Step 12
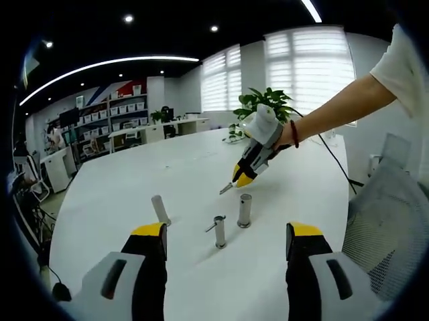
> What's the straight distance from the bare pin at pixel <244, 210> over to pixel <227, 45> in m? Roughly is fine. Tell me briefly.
Around 4.2m.
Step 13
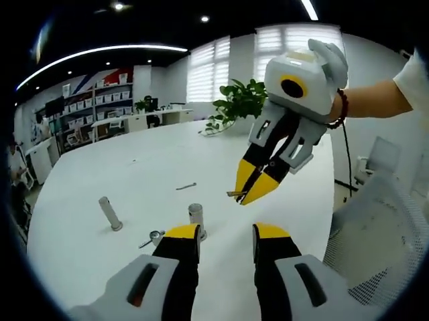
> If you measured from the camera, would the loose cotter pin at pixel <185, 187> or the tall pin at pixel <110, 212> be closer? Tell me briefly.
The tall pin.
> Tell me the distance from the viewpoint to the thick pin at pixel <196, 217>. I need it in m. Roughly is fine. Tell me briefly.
Maybe 0.2m.
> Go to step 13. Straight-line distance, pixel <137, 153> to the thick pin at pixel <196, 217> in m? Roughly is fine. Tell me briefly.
Somewhere around 0.5m.
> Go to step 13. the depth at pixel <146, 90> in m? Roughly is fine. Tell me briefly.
Depth: 4.2m.
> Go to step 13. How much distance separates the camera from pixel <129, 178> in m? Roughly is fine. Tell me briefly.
0.3m from the camera.
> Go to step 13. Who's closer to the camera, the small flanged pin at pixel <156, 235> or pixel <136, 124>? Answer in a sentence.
The small flanged pin at pixel <156, 235> sits closer.
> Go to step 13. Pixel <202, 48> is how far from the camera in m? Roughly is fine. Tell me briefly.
Depth: 3.1m.
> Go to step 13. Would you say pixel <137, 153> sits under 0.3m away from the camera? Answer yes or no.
no
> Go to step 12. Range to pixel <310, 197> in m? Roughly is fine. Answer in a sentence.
I'd say 0.3m.
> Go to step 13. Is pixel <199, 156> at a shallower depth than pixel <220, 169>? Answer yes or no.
no
